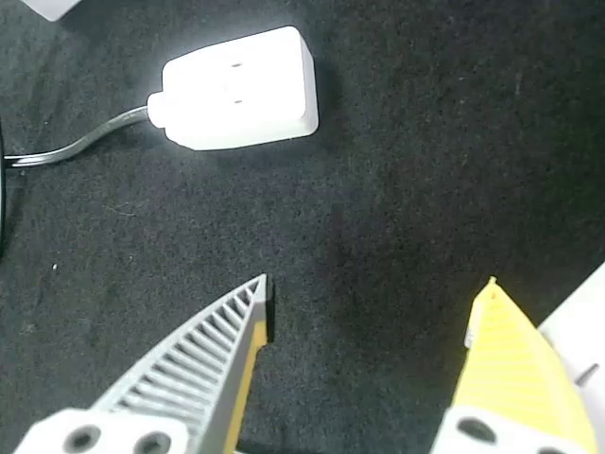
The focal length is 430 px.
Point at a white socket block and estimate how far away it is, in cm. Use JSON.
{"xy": [237, 90], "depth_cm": 11.6}
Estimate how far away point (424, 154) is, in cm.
11.7
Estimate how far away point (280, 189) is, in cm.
13.0
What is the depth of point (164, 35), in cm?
14.8
